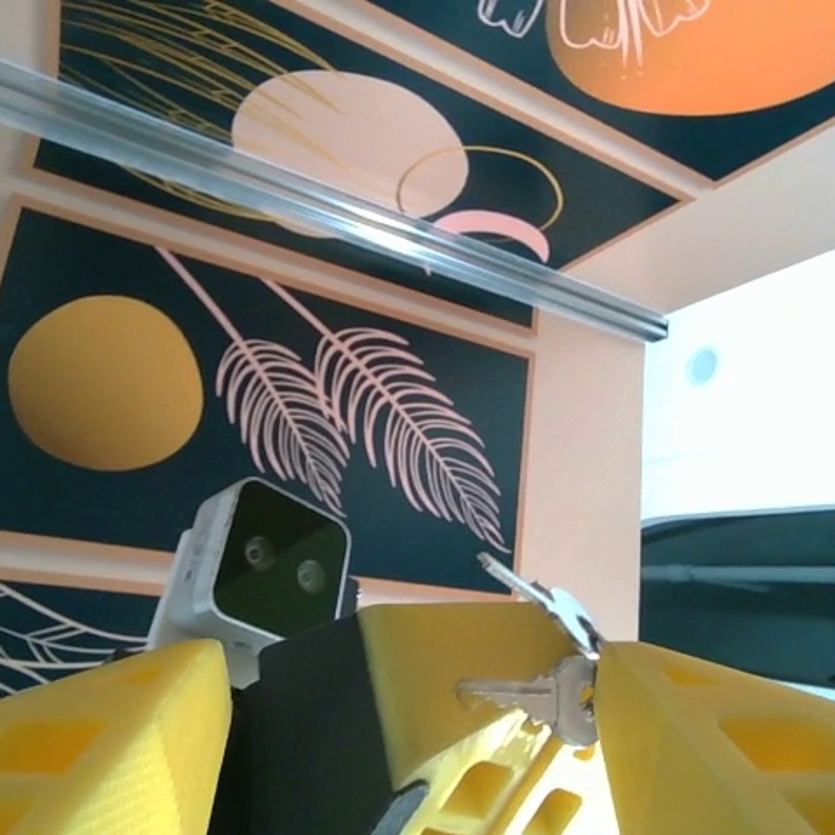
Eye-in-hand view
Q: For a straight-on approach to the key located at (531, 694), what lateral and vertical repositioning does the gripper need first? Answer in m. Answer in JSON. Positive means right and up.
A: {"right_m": 0.019, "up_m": -0.016}
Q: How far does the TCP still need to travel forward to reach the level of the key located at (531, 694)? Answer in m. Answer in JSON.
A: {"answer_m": 0.010}
